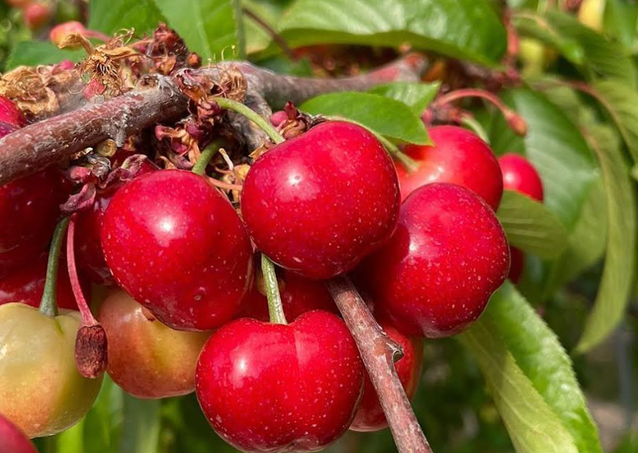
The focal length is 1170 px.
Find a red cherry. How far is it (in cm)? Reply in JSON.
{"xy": [179, 249], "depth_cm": 15.2}
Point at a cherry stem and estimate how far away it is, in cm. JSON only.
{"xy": [76, 278], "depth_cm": 15.8}
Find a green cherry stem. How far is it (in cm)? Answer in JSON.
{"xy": [53, 271], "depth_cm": 16.1}
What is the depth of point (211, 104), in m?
0.169
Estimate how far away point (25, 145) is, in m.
0.145
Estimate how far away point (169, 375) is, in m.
0.172
